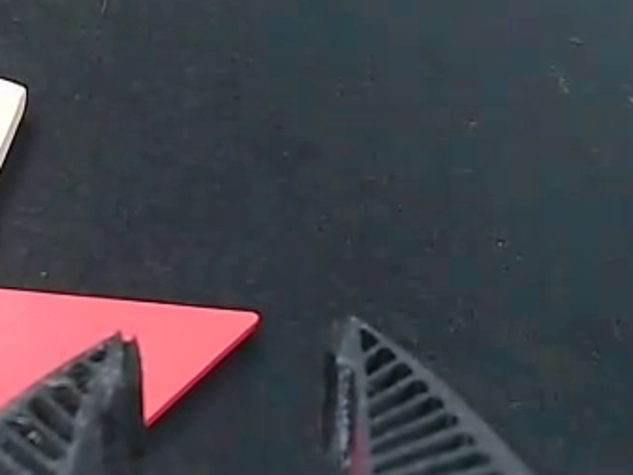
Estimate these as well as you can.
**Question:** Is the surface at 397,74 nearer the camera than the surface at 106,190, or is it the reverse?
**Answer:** The surface at 106,190.

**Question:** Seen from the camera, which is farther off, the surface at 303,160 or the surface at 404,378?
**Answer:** The surface at 303,160.

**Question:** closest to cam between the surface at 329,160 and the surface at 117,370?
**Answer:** The surface at 117,370.

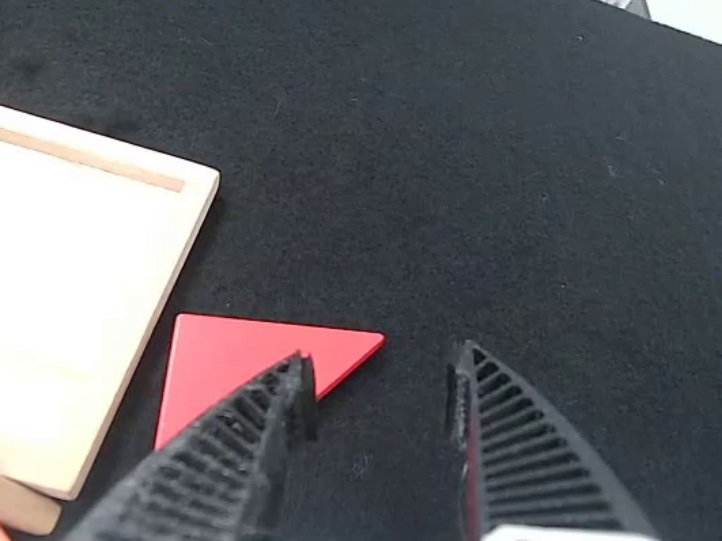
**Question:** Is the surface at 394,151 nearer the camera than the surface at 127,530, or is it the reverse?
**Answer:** The surface at 127,530.

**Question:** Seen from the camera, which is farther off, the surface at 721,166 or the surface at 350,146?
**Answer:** The surface at 721,166.

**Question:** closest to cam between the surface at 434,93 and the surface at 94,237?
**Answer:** The surface at 94,237.

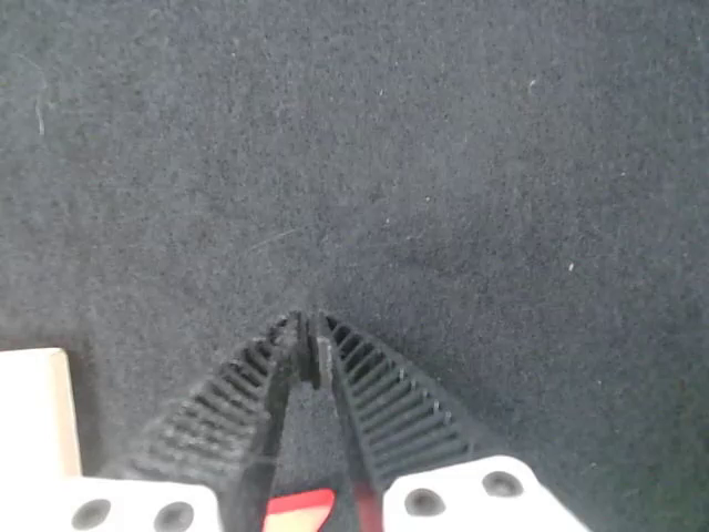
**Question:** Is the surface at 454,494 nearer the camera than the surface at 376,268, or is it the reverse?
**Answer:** The surface at 454,494.

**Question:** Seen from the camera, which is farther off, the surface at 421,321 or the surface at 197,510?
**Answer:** The surface at 421,321.

